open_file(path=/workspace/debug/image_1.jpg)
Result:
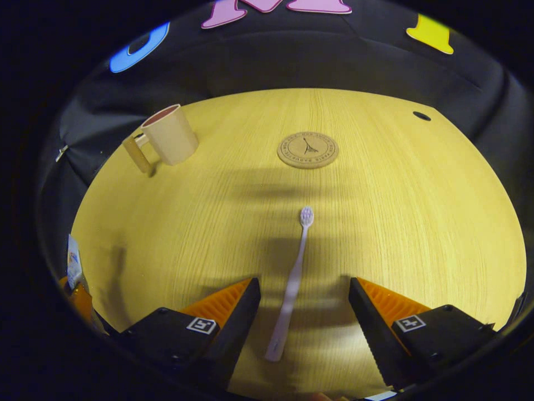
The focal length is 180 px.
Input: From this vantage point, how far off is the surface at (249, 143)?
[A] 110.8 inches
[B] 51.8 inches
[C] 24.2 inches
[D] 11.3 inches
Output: D
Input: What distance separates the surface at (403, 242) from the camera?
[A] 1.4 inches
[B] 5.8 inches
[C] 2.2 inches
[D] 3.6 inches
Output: B
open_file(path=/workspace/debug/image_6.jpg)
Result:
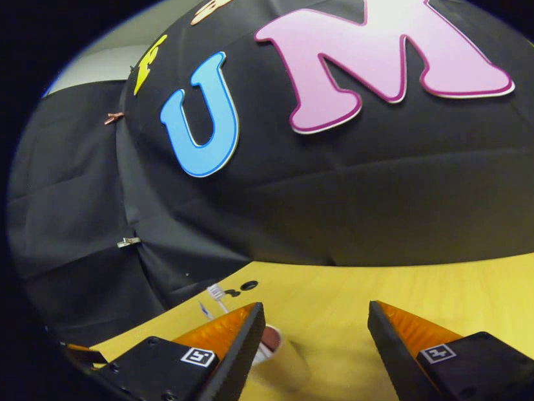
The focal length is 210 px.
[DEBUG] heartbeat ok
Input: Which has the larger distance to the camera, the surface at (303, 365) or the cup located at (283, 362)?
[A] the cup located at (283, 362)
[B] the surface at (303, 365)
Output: B
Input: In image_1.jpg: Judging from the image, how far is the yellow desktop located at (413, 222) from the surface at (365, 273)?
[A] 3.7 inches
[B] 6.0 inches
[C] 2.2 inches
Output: A
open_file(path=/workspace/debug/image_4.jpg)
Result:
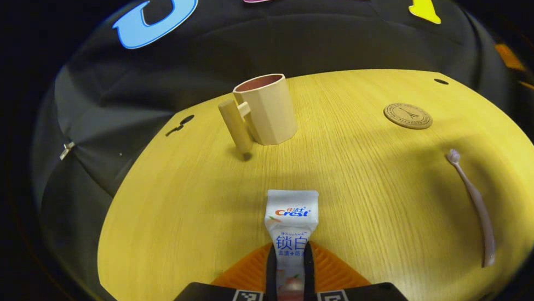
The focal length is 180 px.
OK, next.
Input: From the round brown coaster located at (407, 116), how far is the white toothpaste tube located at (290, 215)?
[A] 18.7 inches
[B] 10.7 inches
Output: B
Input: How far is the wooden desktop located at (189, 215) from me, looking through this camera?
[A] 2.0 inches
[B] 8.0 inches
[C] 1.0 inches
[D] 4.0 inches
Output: B
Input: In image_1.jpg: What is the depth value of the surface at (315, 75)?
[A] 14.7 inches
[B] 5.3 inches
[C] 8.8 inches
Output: A
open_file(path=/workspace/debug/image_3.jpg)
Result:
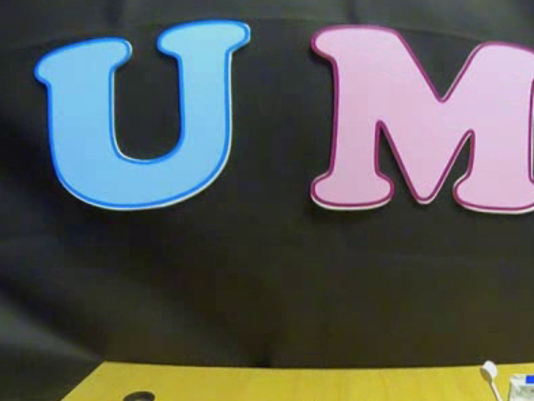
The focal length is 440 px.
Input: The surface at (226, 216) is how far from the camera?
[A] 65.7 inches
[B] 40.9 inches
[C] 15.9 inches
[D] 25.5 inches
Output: D
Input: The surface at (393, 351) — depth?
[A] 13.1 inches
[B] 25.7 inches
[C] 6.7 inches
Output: B
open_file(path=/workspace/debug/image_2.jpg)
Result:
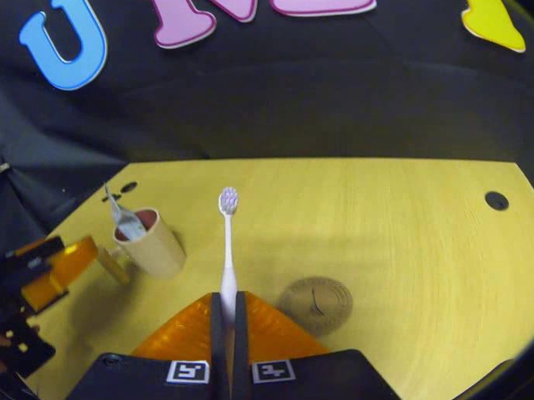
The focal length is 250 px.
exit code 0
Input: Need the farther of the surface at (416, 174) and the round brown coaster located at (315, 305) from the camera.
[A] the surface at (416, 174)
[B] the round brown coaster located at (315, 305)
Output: A
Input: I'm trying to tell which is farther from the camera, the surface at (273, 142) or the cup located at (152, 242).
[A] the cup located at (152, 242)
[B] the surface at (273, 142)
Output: B
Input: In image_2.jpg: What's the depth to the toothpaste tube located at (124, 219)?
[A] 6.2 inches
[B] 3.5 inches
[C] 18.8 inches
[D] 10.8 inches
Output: D
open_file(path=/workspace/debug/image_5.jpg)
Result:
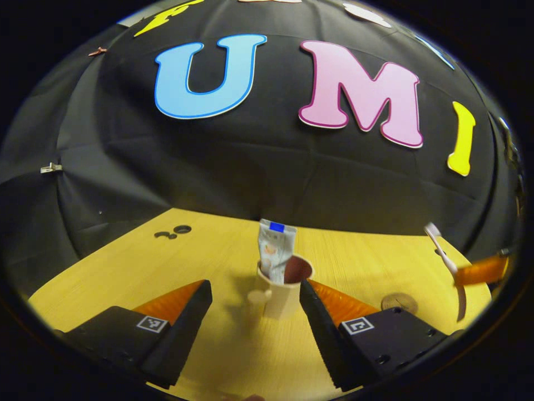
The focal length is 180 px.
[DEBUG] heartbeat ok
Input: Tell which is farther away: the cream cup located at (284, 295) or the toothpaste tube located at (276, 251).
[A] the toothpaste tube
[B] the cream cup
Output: A
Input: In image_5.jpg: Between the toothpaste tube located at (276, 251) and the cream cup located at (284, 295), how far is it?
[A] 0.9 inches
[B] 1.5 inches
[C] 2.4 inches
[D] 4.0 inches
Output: C
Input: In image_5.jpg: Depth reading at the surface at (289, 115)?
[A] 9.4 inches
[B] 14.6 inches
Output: B
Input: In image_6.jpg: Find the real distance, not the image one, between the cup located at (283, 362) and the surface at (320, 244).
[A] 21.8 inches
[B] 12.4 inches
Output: B
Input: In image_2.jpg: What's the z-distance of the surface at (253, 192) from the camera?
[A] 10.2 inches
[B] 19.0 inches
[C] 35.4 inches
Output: B
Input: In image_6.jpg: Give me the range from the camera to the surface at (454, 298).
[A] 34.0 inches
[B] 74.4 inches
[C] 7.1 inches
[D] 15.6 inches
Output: C
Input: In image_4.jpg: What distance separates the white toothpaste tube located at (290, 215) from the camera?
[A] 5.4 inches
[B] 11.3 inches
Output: A
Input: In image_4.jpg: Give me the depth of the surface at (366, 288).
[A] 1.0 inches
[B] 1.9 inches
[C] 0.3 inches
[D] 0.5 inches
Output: B
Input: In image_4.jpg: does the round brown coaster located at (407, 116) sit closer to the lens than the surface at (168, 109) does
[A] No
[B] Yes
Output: B
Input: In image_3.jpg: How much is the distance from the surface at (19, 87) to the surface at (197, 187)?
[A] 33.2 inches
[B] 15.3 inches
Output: B
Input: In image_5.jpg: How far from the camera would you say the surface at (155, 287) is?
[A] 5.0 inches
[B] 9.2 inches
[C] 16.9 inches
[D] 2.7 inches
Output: B
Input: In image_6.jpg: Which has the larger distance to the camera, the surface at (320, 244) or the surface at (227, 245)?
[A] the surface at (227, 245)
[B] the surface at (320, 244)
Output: A
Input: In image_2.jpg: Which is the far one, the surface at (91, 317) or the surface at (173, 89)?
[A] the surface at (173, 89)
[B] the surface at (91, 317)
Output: A
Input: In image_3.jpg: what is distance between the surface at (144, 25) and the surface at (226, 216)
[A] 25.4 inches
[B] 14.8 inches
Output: B
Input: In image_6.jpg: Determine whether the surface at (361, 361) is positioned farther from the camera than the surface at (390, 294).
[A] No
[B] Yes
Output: A
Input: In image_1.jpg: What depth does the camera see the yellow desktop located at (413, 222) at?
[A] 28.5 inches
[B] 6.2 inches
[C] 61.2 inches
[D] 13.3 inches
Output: B
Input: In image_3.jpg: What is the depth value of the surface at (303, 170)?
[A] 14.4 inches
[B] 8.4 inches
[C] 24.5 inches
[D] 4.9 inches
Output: C
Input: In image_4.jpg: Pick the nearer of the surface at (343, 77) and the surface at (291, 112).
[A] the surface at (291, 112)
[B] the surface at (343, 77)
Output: A
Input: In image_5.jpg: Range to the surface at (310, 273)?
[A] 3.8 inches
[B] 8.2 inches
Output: B
